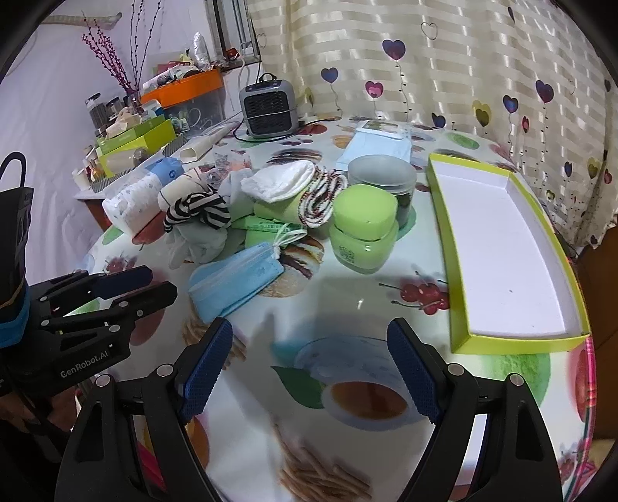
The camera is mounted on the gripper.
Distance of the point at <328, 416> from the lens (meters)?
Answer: It's 0.13 m away.
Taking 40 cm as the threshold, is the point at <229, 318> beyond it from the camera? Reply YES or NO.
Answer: NO
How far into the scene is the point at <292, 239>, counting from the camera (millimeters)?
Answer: About 220 mm from the camera.
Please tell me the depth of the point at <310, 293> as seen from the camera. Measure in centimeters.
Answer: Depth: 20 cm.
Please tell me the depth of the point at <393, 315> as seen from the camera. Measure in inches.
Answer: That's 7 in.
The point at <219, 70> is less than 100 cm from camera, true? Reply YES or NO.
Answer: YES
